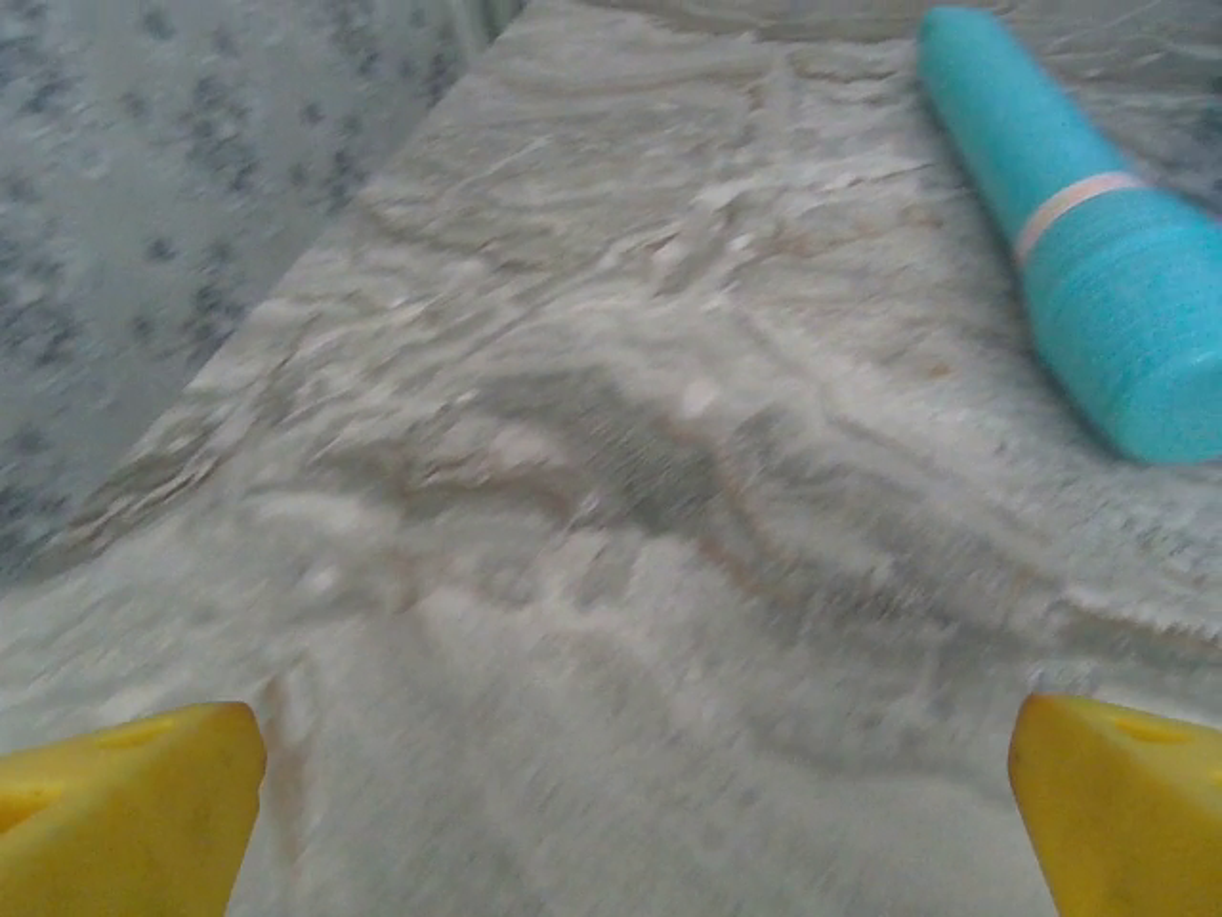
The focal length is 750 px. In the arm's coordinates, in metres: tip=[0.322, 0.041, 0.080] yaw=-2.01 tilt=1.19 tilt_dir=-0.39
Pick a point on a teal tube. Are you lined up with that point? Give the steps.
Teal tube: at (1117, 258)
Where the gripper would land, going straight down: (677, 876)
Offset right in the image: about 0.109 m
Offset up in the image: about 0.111 m
Image right, in the arm's axes = (cos(yaw), sin(yaw)) = (cos(-2.01), sin(-2.01)) = (-0.425, -0.905)
Image up, in the arm's axes = (-sin(yaw), cos(yaw)) = (0.905, -0.425)
Move = offset right * image right + offset up * image up = 0.109 * (-0.425, -0.905) + 0.111 * (0.905, -0.425) = (0.054, -0.146) m
Target = tip + move = (0.322, 0.041) + (0.054, -0.146) = (0.376, -0.105) m
Length of the move = sqrt(0.054^2 + (-0.146)^2) = 0.156 m
Lined up (within 0.02 m)? 0.156 >= 0.02, so no
